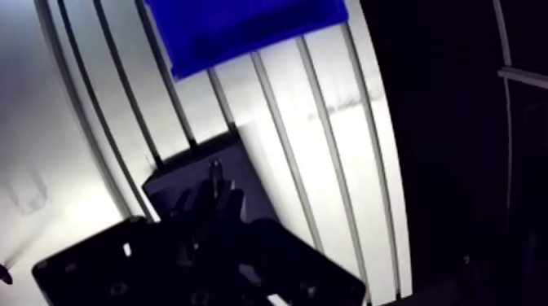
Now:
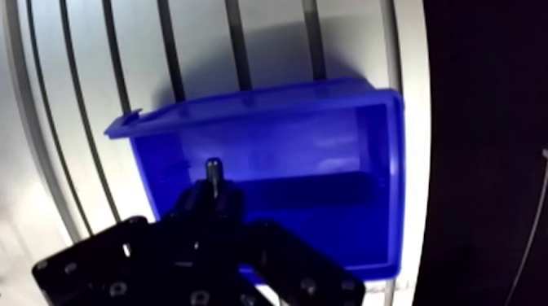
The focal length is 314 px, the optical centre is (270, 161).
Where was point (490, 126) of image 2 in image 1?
[440, 58]
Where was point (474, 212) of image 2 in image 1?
[448, 142]
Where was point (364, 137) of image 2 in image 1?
out of view
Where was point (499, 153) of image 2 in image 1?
[456, 81]
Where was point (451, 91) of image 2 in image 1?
[396, 33]
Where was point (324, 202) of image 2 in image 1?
[290, 26]
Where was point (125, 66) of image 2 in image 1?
out of view
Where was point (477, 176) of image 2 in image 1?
[441, 106]
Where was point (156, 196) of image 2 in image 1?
[170, 41]
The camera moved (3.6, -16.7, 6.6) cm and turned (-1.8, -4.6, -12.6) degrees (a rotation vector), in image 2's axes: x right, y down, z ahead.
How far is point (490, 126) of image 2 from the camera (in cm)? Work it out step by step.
Match in image 1: (440, 58)
Lens distortion: too large to triangulate
Estimated depth ≈ 104.5 cm
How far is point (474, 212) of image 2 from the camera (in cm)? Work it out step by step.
Match in image 1: (448, 142)
Lens distortion: too large to triangulate
Estimated depth ≈ 119.7 cm
